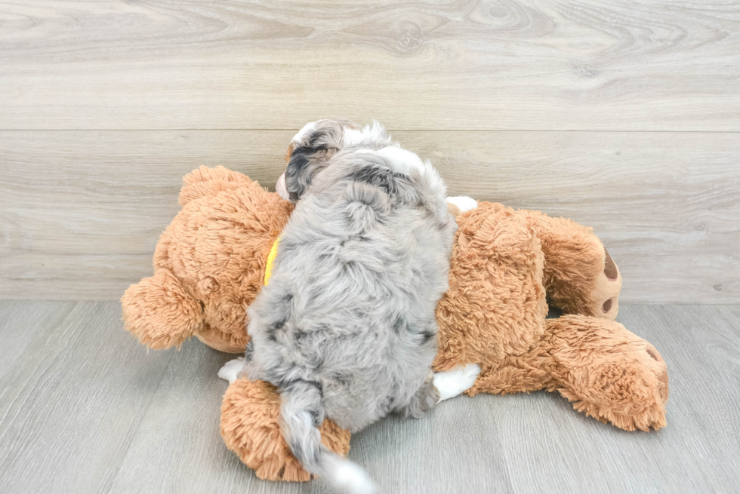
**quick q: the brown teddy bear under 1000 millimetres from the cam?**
yes

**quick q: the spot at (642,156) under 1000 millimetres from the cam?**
yes

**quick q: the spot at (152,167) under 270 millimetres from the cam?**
no

